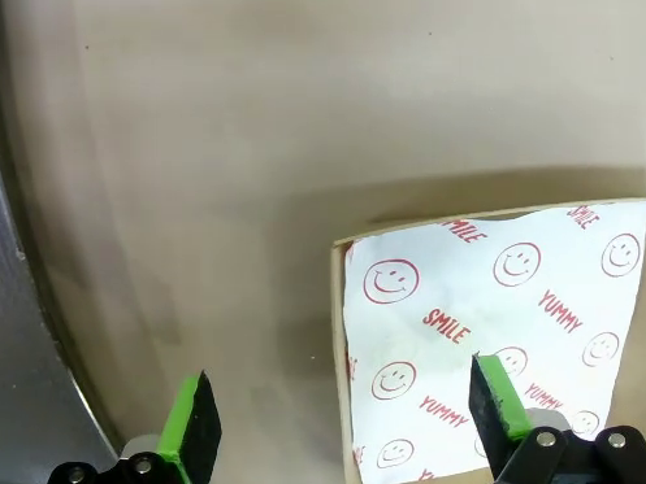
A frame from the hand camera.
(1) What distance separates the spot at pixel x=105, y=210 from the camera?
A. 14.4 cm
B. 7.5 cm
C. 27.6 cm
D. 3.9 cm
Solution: A
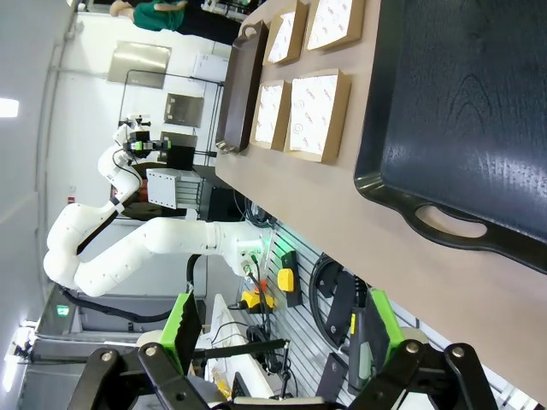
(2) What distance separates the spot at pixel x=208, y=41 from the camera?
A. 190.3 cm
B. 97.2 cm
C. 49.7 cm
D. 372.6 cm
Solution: D
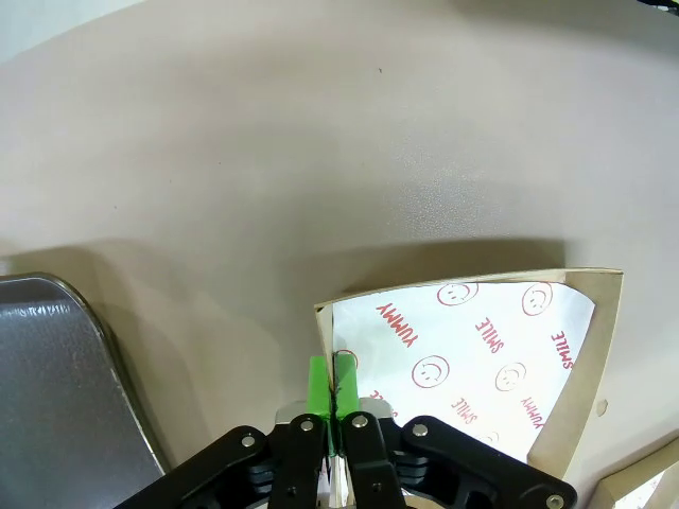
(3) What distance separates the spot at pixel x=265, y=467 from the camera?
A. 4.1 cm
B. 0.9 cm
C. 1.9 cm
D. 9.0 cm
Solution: D
